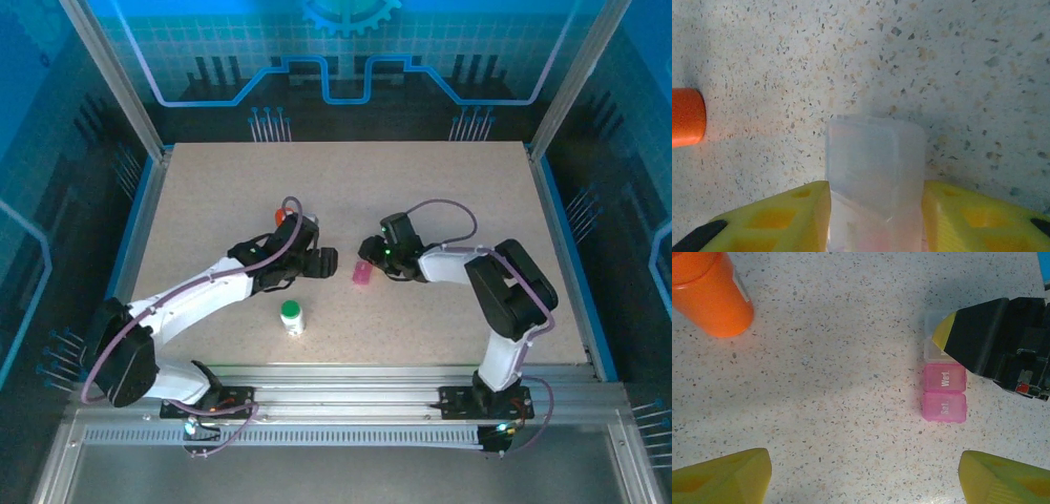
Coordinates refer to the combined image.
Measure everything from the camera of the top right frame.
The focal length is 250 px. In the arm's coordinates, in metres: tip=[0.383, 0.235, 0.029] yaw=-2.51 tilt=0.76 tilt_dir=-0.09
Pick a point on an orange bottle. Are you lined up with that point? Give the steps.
Orange bottle: at (681, 117)
Spot straight below the gripper: (876, 193)
Error right in the image: about -0.191 m
Error up in the image: about 0.025 m
Image right, in the arm's axes = (cos(yaw), sin(yaw)) = (cos(-2.51), sin(-2.51)) = (-0.807, -0.590)
Image up, in the arm's axes = (-sin(yaw), cos(yaw)) = (0.590, -0.807)
Move = error right * image right + error up * image up = -0.191 * (-0.807, -0.590) + 0.025 * (0.590, -0.807) = (0.169, 0.093) m
Goal = tip + move = (0.383, 0.235) + (0.169, 0.093) = (0.552, 0.328) m
Length of the move = sqrt(0.169^2 + 0.093^2) = 0.193 m
Lined up (within 0.02 m)? 0.193 >= 0.02, so no
